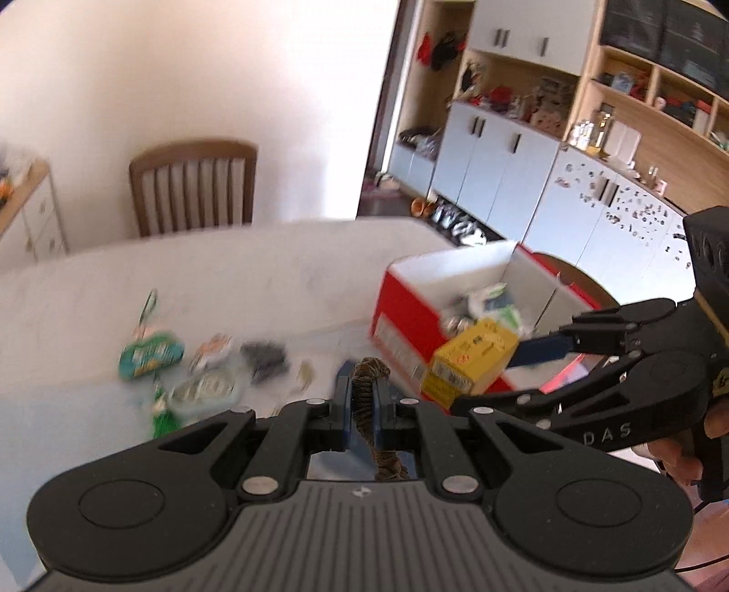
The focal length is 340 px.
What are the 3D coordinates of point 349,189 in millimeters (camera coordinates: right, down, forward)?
(-50, -509, 1476)

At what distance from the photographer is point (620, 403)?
0.338ft

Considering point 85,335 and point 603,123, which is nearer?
point 85,335

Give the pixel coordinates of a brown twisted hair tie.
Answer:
(367, 392)

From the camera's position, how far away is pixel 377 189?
117.54 inches

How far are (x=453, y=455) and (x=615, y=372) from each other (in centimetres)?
11.0

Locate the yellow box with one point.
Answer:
(469, 364)

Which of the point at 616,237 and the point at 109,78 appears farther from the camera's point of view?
the point at 616,237

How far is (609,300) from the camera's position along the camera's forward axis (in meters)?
0.62

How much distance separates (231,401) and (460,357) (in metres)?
0.24

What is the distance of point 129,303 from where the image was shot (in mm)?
408

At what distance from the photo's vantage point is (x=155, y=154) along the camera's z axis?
2.855 feet

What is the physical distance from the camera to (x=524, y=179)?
6.463ft

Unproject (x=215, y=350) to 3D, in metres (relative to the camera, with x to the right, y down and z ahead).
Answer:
(-0.154, 0.050, 0.340)

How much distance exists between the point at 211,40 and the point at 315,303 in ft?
3.31

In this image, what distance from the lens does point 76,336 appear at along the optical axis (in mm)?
339

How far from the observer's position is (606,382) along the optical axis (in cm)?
12.2

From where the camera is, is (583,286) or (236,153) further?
(236,153)

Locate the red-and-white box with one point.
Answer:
(410, 314)

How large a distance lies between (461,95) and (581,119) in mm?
1039
